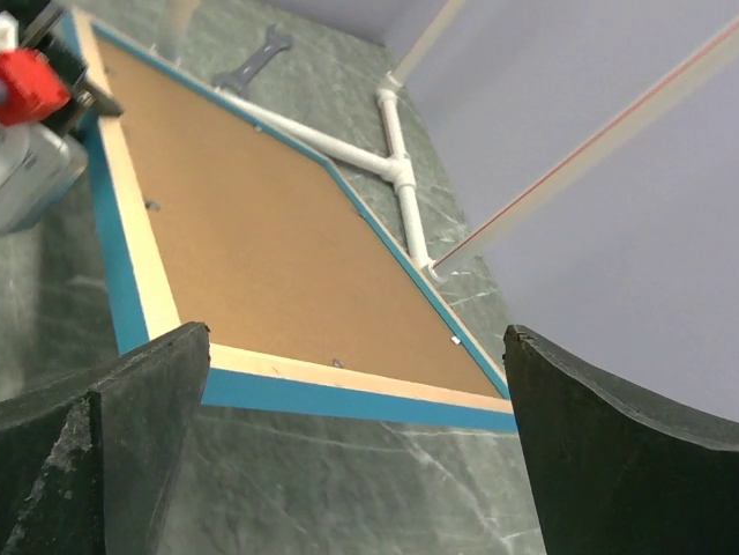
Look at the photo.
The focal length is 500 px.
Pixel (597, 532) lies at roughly 8.8 cm from the camera.
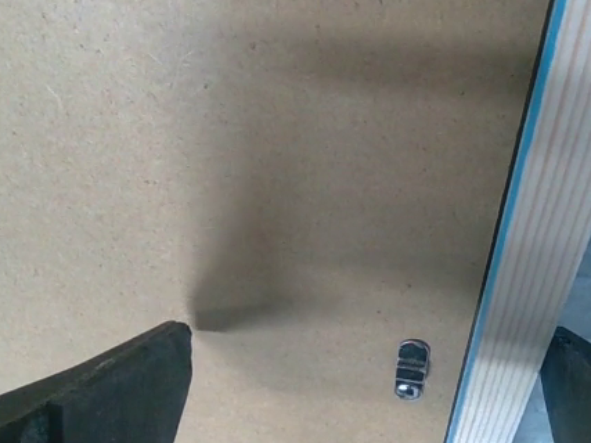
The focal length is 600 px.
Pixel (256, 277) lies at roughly 15.1 cm from the camera.
